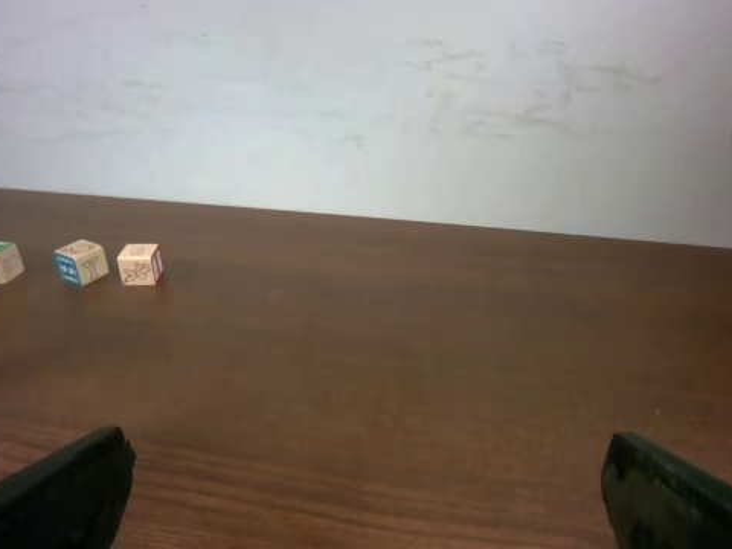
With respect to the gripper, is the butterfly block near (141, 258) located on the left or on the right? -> For the butterfly block near (141, 258), it's left.
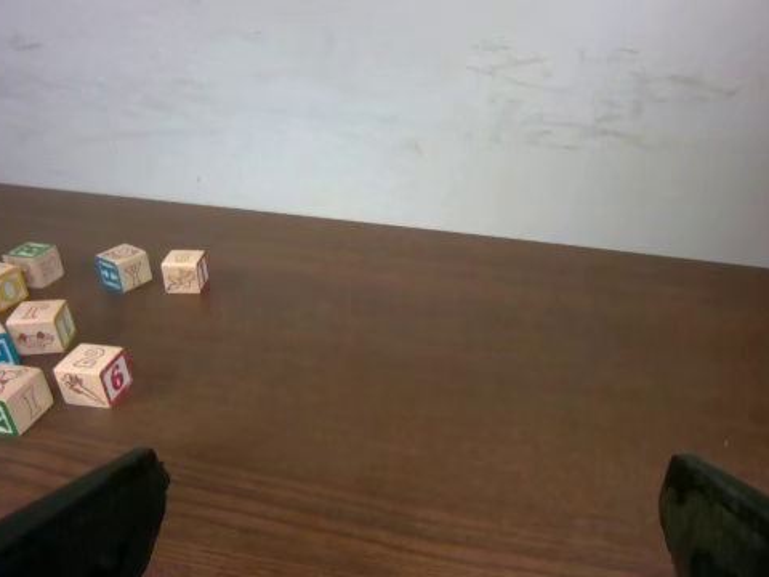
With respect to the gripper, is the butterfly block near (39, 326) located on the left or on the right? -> For the butterfly block near (39, 326), it's left.
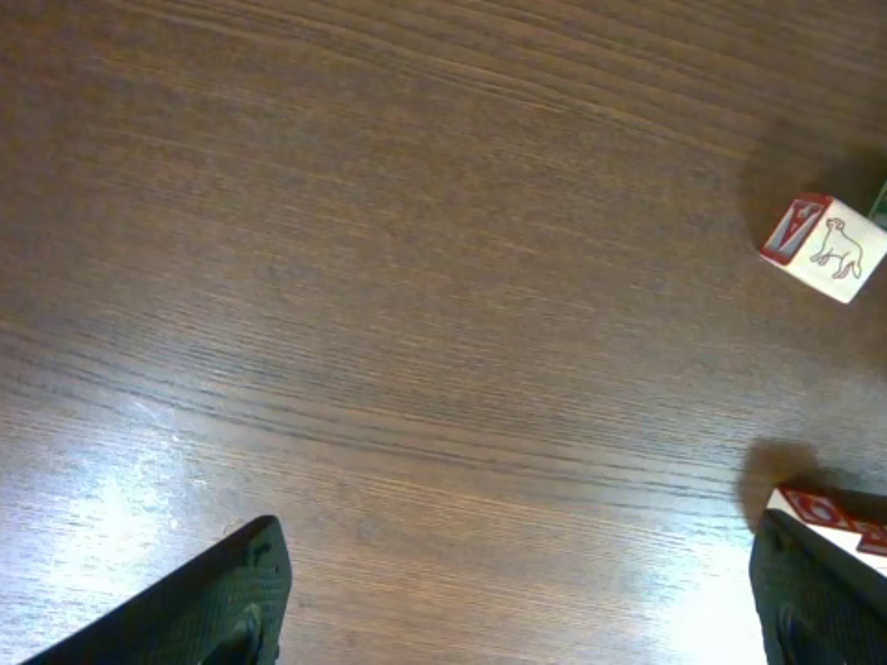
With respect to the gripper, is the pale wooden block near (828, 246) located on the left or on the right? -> For the pale wooden block near (828, 246), it's right.
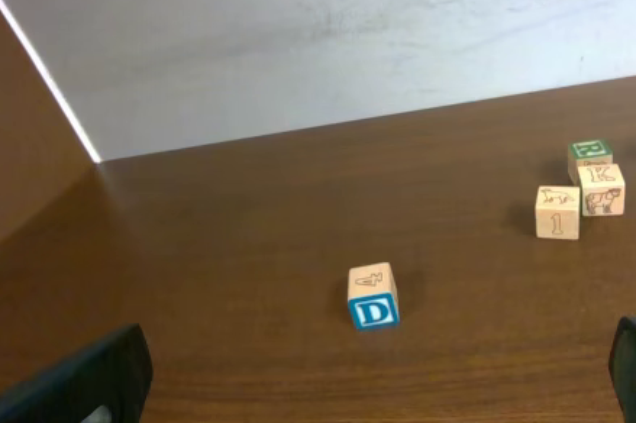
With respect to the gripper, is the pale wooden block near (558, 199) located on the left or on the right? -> For the pale wooden block near (558, 199), it's right.
